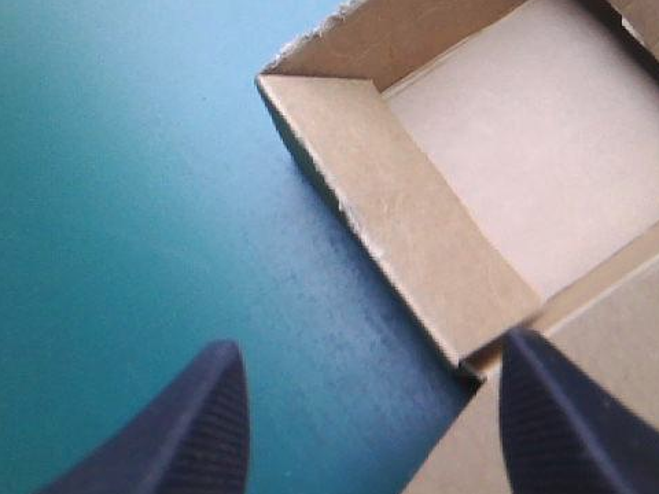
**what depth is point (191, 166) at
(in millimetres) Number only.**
439

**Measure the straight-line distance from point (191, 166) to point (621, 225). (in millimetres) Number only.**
268

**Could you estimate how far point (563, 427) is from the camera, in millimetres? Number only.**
87

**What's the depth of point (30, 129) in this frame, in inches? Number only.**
18.0

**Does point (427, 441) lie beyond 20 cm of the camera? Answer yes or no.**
yes

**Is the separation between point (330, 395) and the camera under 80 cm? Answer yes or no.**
yes

